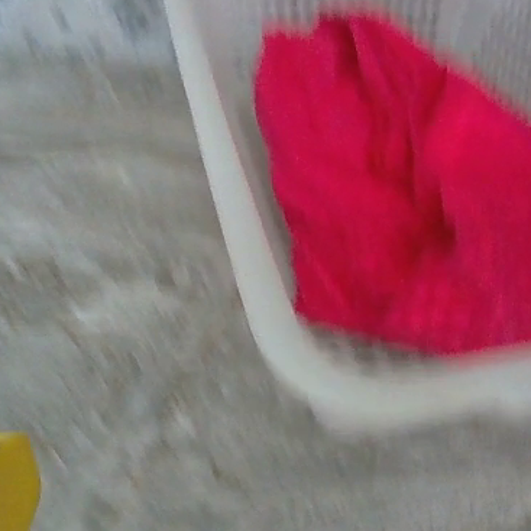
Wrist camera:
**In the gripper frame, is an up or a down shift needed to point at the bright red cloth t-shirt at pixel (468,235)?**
Down

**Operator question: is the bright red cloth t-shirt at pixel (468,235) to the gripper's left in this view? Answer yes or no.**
No

